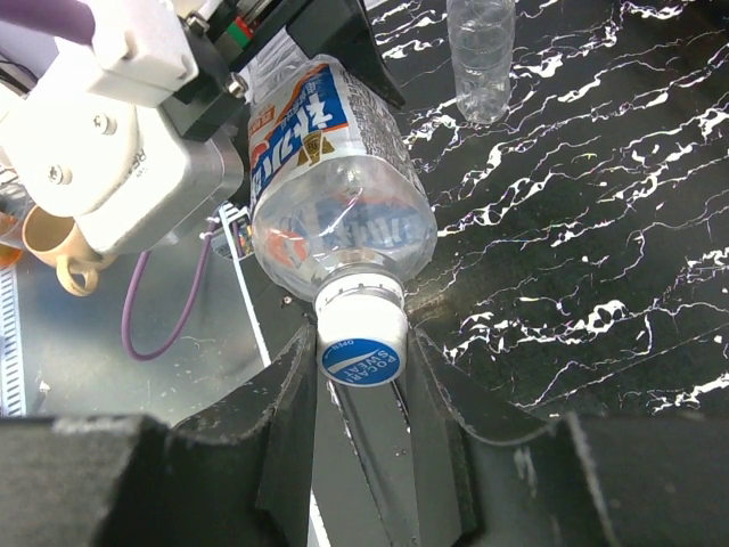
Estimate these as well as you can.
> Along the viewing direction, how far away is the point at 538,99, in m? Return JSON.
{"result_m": 0.537}
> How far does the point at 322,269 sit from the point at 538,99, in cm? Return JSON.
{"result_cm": 48.8}
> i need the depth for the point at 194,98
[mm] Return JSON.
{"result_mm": 100}
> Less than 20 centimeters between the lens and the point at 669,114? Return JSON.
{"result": false}
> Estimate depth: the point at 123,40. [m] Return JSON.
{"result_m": 0.076}
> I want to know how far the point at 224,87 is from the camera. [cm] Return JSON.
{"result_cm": 9.9}
